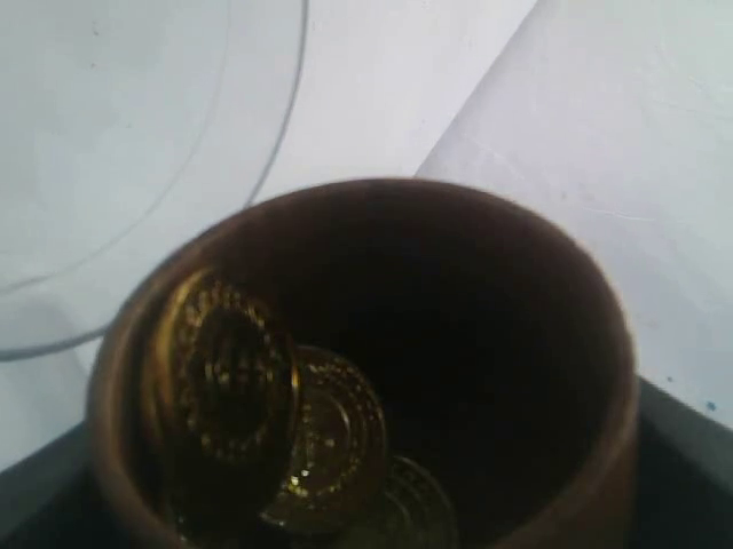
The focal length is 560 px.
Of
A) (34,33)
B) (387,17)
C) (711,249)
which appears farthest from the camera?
(711,249)

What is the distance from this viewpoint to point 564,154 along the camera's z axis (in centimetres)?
81.9

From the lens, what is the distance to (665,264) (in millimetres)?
713

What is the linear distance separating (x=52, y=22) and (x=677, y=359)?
2.279ft

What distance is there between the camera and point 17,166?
0.778ft

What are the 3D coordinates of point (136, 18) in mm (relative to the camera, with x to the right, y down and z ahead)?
(-105, -106, 262)

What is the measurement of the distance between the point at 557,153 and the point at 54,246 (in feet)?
2.336

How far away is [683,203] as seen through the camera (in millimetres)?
729

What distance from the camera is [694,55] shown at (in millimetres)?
794

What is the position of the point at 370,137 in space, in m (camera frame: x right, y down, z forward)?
(0.005, -0.112, 0.570)

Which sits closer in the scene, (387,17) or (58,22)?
(58,22)

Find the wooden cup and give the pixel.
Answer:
[493, 343]

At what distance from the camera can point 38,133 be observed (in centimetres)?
23.9

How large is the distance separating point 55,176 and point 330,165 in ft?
0.913

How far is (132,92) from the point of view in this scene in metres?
0.276

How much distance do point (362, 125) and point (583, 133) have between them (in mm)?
429

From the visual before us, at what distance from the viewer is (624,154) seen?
0.784m

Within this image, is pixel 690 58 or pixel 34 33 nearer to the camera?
pixel 34 33
